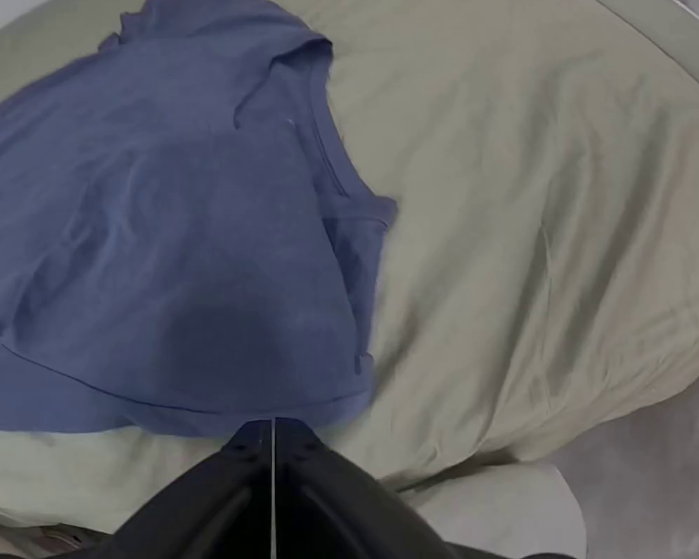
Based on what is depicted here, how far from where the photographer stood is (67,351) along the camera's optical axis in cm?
19.4

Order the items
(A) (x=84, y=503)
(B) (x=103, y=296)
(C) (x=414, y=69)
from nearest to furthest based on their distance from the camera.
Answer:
(A) (x=84, y=503) → (B) (x=103, y=296) → (C) (x=414, y=69)

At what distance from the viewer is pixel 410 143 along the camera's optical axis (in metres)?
0.263

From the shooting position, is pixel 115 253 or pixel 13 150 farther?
pixel 13 150

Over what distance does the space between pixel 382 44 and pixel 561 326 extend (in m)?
0.279

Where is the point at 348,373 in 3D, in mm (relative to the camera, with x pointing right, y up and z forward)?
(0, -45, 189)

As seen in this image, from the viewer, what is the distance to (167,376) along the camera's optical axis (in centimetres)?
18.9

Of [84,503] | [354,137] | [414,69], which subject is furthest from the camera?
[414,69]

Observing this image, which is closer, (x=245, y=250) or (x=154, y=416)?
(x=154, y=416)

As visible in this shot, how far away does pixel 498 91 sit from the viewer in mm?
288

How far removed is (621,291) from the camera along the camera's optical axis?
0.677ft

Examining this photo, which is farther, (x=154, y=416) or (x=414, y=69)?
(x=414, y=69)

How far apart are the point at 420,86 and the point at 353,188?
12.2cm

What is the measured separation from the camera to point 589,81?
291 millimetres

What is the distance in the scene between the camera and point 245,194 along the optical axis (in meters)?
0.243

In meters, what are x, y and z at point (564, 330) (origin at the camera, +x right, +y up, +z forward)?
(0.118, -0.028, 0.201)

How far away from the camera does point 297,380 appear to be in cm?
18.7

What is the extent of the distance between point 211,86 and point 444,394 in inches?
11.80

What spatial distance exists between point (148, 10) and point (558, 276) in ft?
1.808

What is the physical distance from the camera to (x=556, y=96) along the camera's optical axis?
282 millimetres

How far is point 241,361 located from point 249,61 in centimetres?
26.6

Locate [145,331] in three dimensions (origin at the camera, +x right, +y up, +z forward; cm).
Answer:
(-11.2, -3.0, 20.1)

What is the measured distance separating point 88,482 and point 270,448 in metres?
0.157
